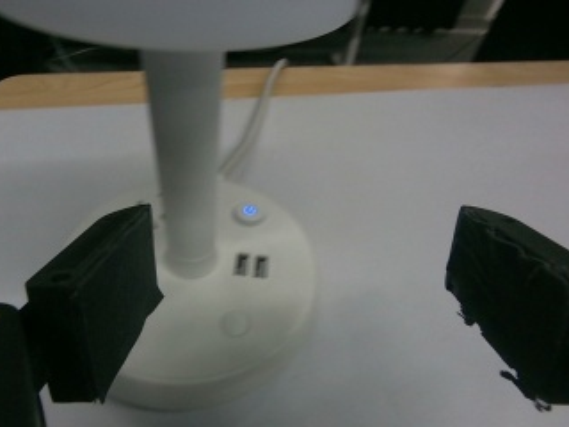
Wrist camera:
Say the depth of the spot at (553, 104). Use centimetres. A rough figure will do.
43 centimetres.
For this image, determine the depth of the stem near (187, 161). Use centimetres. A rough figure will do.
12 centimetres.
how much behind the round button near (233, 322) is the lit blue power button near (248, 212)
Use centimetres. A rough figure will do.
4 centimetres.
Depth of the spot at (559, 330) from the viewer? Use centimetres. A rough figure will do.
7 centimetres.
